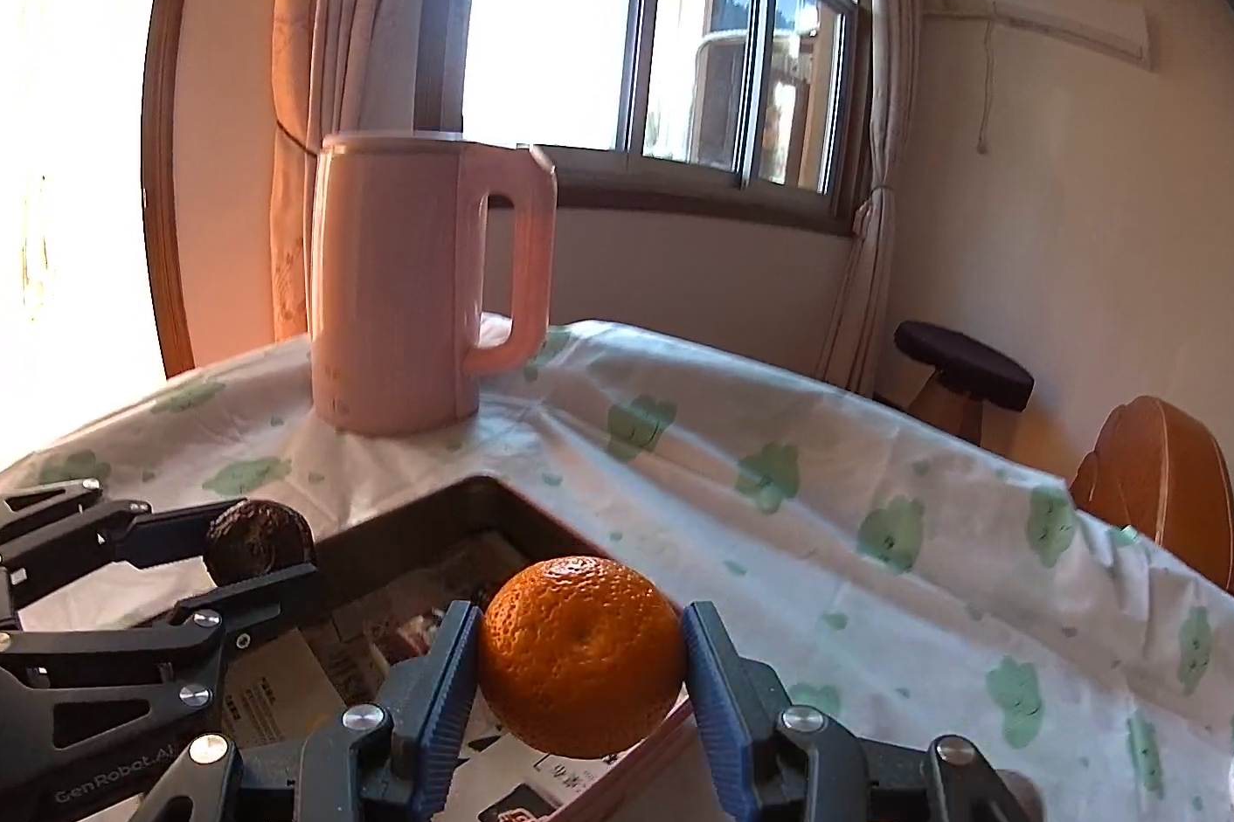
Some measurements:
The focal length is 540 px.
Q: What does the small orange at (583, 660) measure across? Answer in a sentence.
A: The width across the small orange at (583, 660) works out to 0.042 metres.
